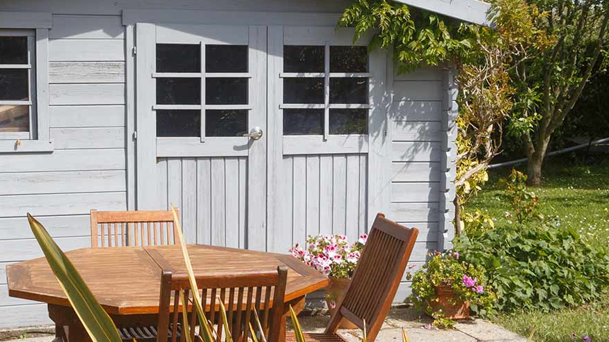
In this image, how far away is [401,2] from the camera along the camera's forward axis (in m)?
6.42

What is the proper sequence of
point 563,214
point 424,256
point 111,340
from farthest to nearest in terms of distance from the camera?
1. point 563,214
2. point 424,256
3. point 111,340

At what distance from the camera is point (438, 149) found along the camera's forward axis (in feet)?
23.0

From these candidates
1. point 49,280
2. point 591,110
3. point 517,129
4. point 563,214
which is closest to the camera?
point 49,280

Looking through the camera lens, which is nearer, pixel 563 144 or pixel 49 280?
pixel 49 280

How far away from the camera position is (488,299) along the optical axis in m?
6.55

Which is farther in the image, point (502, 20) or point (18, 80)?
point (502, 20)

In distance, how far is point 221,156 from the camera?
20.9 ft

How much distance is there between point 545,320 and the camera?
6.49m

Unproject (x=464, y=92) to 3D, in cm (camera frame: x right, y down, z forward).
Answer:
(141, -69, 780)

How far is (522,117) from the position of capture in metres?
14.3

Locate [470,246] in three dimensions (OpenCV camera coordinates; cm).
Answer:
(133, 61, 706)

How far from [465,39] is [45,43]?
10.2 feet

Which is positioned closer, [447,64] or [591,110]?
[447,64]

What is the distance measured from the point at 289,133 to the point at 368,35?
96 cm

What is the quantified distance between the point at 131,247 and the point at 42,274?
86 cm

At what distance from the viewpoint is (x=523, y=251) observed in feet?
23.6

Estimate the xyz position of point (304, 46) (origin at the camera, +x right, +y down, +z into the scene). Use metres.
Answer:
(0.00, -0.94, 6.60)

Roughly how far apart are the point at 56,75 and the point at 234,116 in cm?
132

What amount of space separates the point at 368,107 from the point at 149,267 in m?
3.16

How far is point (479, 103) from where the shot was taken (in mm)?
7920

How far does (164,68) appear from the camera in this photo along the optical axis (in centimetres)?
622

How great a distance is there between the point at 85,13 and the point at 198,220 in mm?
1704
